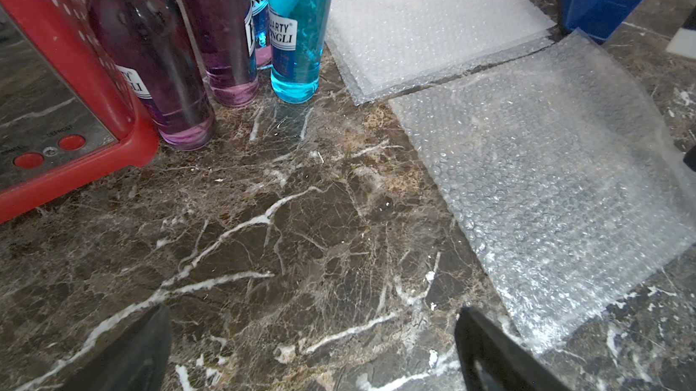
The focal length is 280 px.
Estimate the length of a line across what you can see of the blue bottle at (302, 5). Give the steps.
Actual span ≈ 4.8 cm
Edges: (269, 5), (329, 5)
Span in the image = 329 − 269 = 60 px
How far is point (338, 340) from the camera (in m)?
0.229
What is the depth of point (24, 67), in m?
0.162
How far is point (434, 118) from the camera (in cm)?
33.2
